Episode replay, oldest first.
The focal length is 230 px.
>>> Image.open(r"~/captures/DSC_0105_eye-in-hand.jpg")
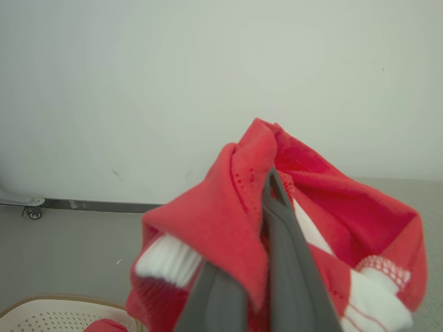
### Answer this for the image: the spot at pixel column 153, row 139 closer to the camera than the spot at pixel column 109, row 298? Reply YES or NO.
NO

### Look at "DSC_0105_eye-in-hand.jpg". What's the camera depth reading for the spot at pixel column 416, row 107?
618 mm

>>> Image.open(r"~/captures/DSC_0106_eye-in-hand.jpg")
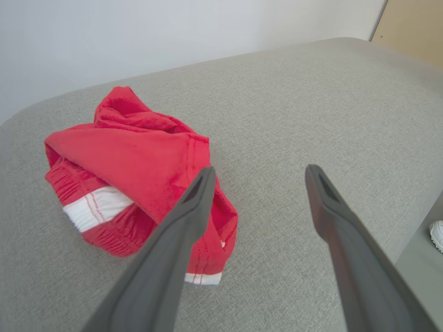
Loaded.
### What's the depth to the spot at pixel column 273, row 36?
843 mm

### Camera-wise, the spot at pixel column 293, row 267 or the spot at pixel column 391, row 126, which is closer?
the spot at pixel column 293, row 267

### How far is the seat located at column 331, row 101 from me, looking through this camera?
415 mm

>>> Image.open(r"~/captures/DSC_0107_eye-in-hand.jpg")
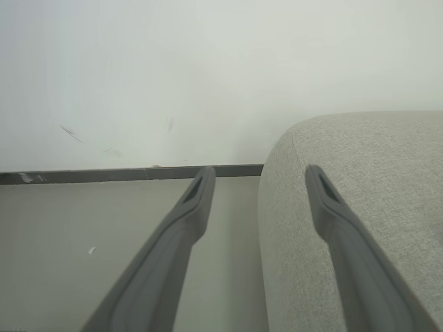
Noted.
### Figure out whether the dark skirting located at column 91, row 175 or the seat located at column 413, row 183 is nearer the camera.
the seat

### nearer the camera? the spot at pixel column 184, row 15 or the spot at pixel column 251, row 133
the spot at pixel column 184, row 15

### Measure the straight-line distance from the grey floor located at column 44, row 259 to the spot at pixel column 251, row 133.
562 mm

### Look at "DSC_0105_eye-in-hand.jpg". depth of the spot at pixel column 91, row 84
717 mm

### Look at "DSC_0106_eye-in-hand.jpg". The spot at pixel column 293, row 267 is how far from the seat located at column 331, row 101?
327 mm

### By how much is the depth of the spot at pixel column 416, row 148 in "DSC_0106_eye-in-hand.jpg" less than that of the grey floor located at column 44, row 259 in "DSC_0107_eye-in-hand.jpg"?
195 mm

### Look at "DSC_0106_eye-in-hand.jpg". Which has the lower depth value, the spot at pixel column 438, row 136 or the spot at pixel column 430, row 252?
the spot at pixel column 438, row 136

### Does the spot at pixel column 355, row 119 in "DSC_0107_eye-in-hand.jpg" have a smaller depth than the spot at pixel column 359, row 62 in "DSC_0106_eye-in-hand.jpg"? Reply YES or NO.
YES

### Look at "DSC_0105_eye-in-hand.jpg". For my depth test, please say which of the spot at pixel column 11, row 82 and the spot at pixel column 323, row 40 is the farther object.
the spot at pixel column 11, row 82

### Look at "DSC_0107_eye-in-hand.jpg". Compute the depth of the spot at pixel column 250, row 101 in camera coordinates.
549 mm

